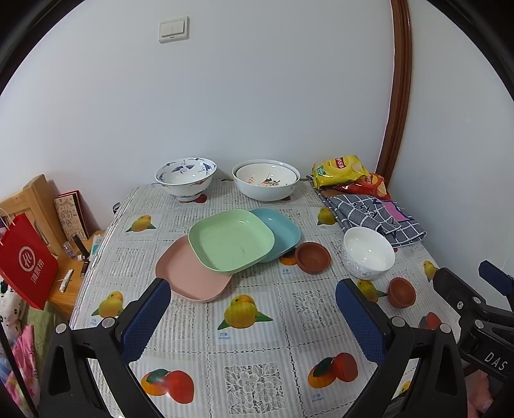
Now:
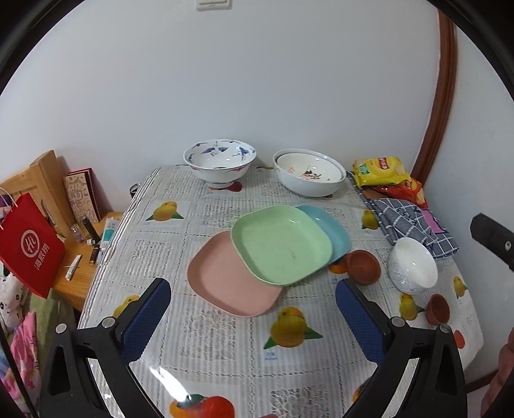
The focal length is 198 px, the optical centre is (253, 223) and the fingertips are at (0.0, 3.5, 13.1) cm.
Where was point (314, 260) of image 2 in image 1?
[260, 252]
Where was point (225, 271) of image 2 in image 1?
[187, 267]
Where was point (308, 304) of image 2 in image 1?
[259, 291]
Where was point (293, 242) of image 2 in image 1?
[243, 239]
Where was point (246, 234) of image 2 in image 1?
[203, 235]
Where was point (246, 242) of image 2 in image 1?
[202, 242]
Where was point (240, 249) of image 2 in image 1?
[196, 248]
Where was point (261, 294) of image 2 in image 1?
[214, 282]
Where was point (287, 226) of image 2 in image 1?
[238, 226]
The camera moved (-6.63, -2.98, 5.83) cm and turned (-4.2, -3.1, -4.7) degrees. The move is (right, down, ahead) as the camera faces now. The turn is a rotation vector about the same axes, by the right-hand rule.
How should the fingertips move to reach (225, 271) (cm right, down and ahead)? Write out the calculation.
Match in image 1: (187, 267)
Lens distortion: too large to triangulate
Depth ≈ 31.0 cm
Right of the camera ≈ -4.6 cm
Down from the camera ≈ 7.7 cm
From the fingertips = (right, down, depth) − fingertips = (-4.6, 7.7, 31.0) − (0.0, 3.5, 13.1) = (-4.6, 4.2, 17.9) cm
Between the fingers? no
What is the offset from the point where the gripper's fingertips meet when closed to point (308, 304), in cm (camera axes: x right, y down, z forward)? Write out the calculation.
Match in image 1: (259, 291)
Lens distortion: too large to triangulate
Depth ≈ 28.4 cm
Right of the camera ≈ 8.6 cm
Down from the camera ≈ 12.5 cm
From the fingertips = (right, down, depth) − fingertips = (8.6, 12.5, 28.4) − (0.0, 3.5, 13.1) = (8.6, 9.0, 15.3) cm
Between the fingers? no
